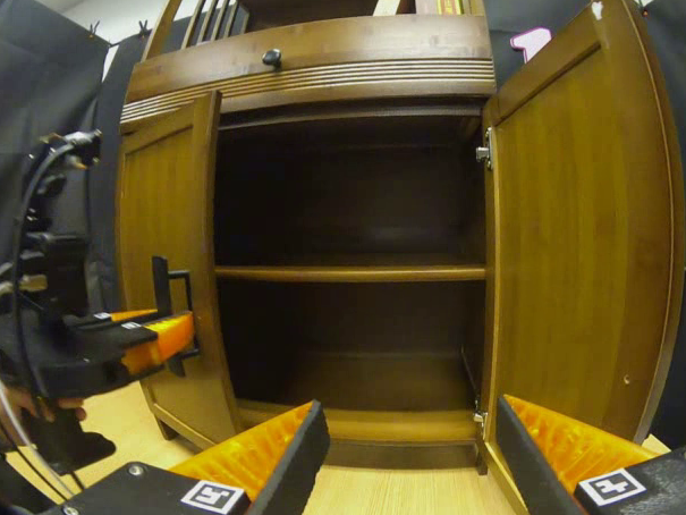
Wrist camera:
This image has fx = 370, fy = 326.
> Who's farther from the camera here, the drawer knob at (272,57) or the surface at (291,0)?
The surface at (291,0)
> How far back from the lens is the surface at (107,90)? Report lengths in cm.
112.1cm
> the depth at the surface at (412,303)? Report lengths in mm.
840mm
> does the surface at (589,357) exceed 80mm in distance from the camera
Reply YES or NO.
YES
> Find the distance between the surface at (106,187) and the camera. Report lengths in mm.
1099mm
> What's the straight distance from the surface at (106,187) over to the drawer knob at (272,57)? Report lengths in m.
1.029m
